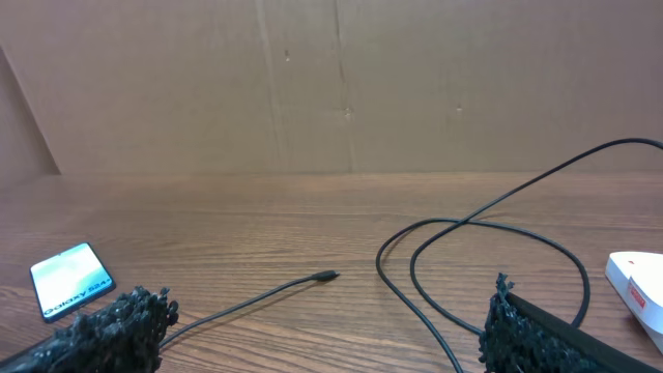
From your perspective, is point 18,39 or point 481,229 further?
point 18,39

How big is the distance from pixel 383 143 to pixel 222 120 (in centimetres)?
33.7

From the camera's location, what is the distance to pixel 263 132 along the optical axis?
2.237 feet

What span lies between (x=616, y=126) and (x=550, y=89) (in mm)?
114

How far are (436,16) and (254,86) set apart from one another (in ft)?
1.129

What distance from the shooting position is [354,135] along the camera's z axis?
2.069ft

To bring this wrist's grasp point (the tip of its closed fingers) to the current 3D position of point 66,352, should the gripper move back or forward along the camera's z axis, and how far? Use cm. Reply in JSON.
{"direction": "back", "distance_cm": 3.5}

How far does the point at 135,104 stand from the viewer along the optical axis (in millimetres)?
745

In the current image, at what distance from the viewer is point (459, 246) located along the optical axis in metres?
0.411

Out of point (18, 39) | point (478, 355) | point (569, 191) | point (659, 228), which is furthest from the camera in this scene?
point (18, 39)

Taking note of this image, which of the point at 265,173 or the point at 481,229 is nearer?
the point at 481,229

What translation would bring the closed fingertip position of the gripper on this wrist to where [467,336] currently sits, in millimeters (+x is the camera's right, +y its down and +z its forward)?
(123, 99, 201)

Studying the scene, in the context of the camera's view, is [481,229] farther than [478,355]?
Yes

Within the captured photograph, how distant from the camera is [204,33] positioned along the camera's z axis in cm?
63.3

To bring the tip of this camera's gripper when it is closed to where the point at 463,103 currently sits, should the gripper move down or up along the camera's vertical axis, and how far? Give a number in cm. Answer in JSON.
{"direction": "up", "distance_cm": 17.0}

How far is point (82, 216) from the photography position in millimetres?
647

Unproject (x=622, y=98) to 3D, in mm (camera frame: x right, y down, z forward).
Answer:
(430, -126, 488)

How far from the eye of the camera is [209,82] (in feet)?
2.202

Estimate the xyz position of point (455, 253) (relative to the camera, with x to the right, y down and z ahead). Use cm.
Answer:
(15.1, 8.1, 40.0)

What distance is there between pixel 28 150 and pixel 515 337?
119.4 centimetres

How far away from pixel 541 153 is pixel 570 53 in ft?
0.509

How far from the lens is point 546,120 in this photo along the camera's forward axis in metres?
0.528

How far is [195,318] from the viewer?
0.359m

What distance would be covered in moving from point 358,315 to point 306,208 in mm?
245

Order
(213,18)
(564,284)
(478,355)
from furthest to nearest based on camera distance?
(213,18) > (564,284) > (478,355)

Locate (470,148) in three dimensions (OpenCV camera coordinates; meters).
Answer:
(0.246, -0.063, 0.580)

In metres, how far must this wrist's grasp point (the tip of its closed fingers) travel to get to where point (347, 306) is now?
0.269
